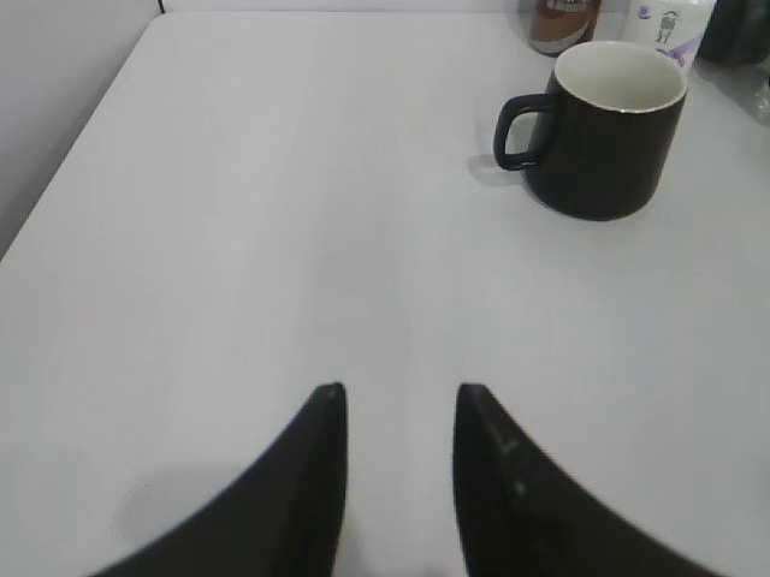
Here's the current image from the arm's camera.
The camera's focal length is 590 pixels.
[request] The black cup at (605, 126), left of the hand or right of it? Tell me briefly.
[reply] To grasp the black cup at (605, 126), the jaws have to slide right.
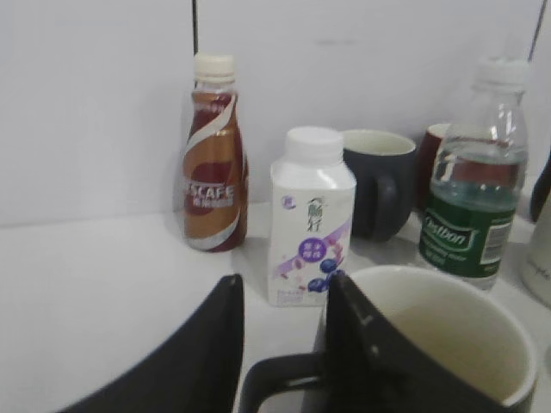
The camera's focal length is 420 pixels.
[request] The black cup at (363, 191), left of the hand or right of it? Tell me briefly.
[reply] To grasp the black cup at (363, 191), the jaws have to slide right.
